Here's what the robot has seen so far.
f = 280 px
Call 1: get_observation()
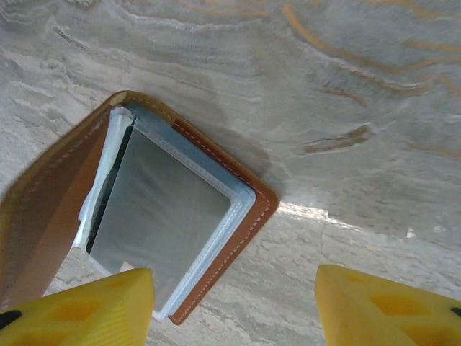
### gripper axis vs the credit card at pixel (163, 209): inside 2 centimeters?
no

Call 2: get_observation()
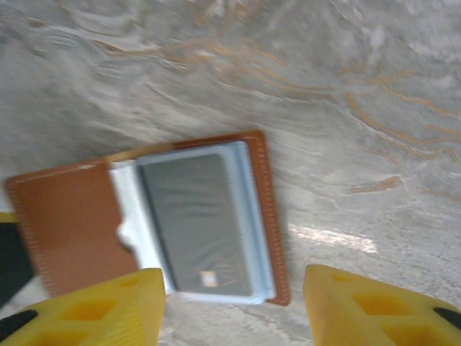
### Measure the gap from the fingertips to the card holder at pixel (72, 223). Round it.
12 centimeters

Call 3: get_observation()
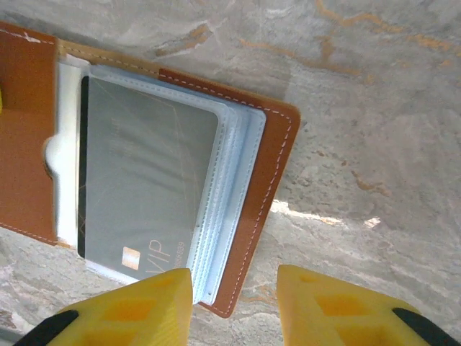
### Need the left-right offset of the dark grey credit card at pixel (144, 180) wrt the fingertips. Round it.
4 centimeters left

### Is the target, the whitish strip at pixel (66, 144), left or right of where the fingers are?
left

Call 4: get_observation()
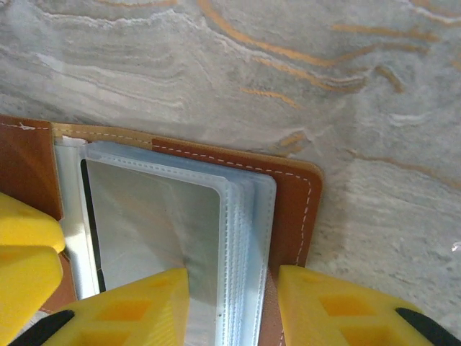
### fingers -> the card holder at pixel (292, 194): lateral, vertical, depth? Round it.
2 centimeters right, 3 centimeters up and 0 centimeters forward

